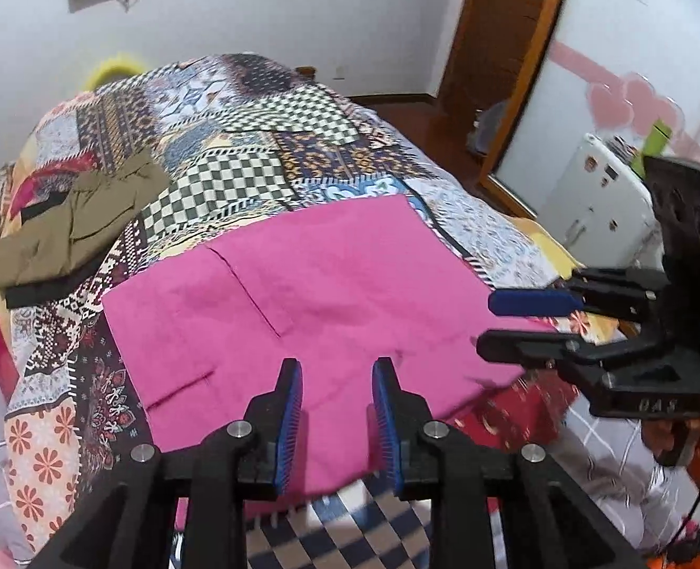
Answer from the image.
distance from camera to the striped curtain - not visible
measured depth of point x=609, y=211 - 0.69 metres
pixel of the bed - x=283, y=120
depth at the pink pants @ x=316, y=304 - 0.23 metres
